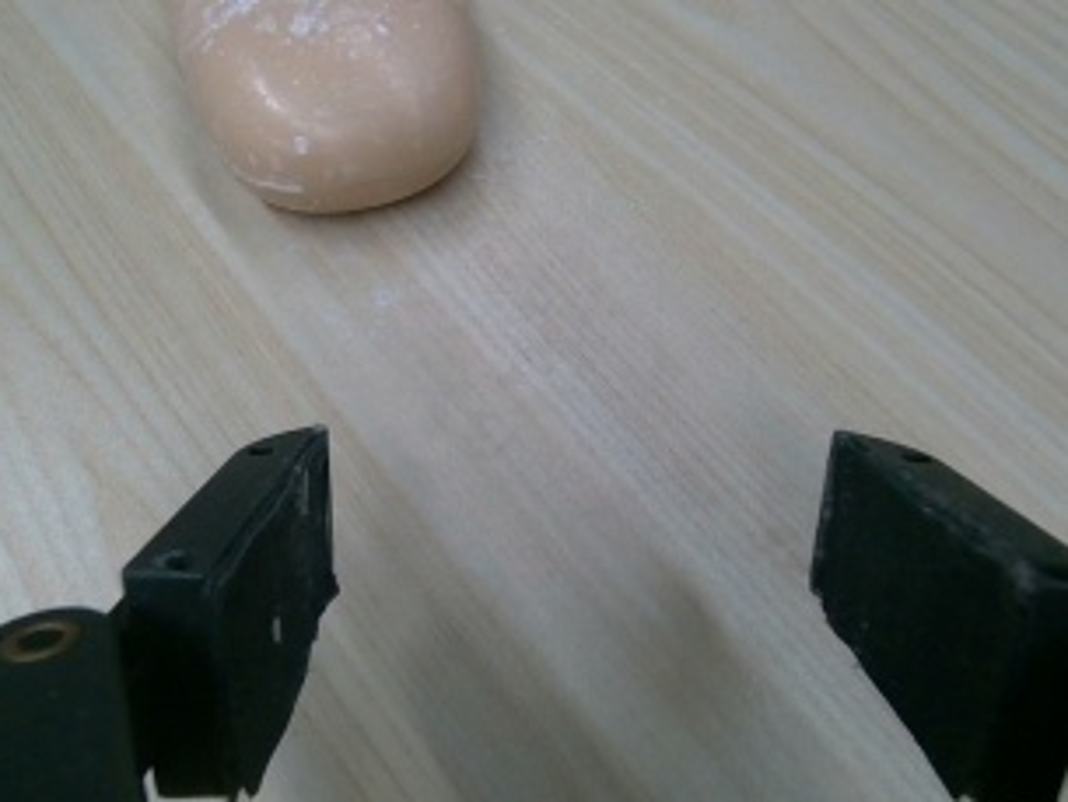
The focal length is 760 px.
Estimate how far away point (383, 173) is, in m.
0.139
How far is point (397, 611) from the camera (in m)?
0.125
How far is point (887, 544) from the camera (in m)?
0.083
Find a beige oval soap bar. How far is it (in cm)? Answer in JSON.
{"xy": [334, 82], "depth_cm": 13.5}
